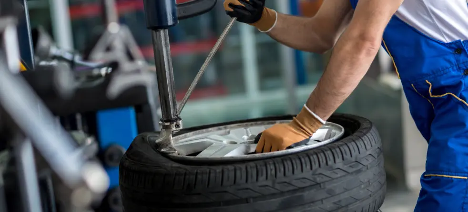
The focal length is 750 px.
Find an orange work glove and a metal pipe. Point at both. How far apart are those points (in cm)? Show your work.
Orange work glove: at (289, 132), depth ≈ 189.0 cm
Metal pipe: at (164, 74), depth ≈ 181.2 cm
Gap in the image plane ≈ 34.0 cm
Depth gap = 189.0 - 181.2 = 7.8 cm
Total distance = √(gap in the image plane² + depth gap²) = √(34.0² + 7.8²) = 34.9 cm
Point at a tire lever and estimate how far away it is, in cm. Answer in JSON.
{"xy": [206, 64], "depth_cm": 196.0}
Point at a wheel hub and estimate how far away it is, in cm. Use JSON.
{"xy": [242, 141], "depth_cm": 214.9}
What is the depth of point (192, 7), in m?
1.840
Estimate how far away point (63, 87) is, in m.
2.538
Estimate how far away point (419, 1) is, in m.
2.048
